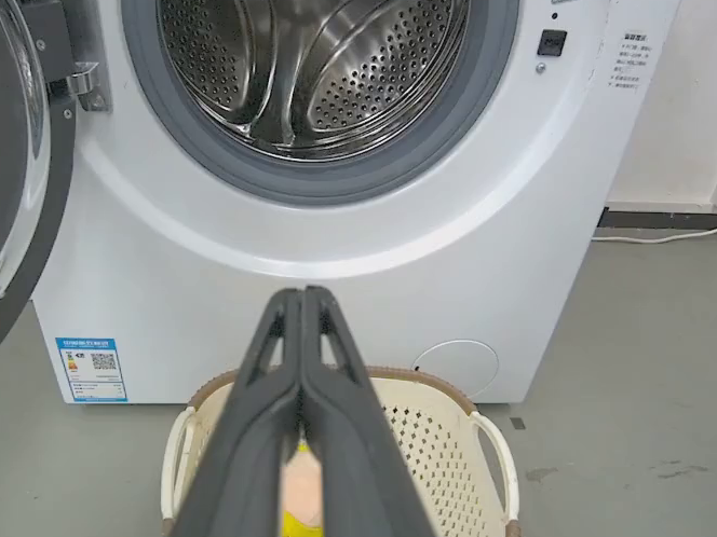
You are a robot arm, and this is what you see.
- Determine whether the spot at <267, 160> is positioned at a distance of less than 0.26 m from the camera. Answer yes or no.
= no
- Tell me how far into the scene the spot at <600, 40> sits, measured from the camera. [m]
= 0.469
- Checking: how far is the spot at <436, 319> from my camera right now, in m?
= 0.627
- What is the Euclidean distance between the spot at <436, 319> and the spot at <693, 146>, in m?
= 0.881
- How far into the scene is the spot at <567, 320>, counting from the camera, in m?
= 0.950
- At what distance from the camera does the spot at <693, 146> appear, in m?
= 1.162
